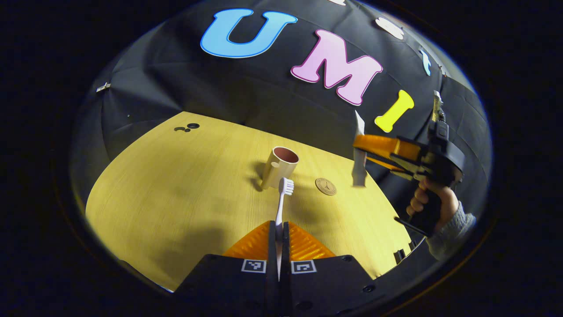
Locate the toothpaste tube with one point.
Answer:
[359, 166]

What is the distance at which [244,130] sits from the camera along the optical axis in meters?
0.609

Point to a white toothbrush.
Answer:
[283,198]

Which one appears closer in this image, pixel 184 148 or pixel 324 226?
pixel 324 226

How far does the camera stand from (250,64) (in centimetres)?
38.8

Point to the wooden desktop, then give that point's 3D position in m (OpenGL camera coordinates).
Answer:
(176, 189), at (-0.232, -0.070, -0.242)

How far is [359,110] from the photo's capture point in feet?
1.808

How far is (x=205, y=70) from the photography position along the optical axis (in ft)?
1.229

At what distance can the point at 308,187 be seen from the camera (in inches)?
17.06

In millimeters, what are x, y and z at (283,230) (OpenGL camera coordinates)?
(2, -70, -112)

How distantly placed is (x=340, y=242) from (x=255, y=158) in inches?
15.35

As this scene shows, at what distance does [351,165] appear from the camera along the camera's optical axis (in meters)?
0.745

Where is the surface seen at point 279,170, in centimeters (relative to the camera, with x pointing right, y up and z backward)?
(-0.5, -2.5, -34.5)

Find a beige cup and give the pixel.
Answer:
[280, 166]

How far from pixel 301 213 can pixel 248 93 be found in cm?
51.2

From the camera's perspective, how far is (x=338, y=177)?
0.567 metres

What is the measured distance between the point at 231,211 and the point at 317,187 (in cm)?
29.5

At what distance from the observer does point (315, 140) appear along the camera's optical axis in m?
0.693

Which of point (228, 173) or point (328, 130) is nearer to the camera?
point (228, 173)

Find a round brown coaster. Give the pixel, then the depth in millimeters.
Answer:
[326, 186], 474 millimeters

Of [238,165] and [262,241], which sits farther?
[238,165]

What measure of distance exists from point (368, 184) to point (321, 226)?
46.9 cm
